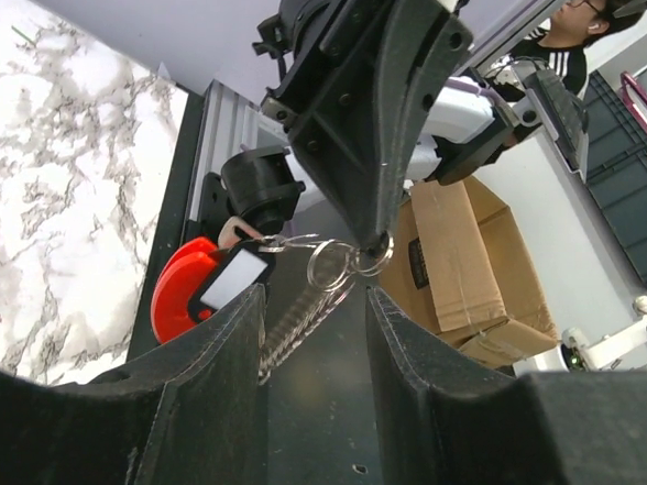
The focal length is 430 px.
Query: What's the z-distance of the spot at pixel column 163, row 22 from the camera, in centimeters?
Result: 62.7cm
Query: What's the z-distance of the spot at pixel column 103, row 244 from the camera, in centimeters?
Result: 45.1cm
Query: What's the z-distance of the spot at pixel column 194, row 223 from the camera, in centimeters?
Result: 54.6cm
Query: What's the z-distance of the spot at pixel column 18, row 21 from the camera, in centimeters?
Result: 52.1cm
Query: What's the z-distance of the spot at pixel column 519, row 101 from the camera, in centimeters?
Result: 75.7cm
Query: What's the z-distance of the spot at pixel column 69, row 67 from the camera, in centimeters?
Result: 53.7cm
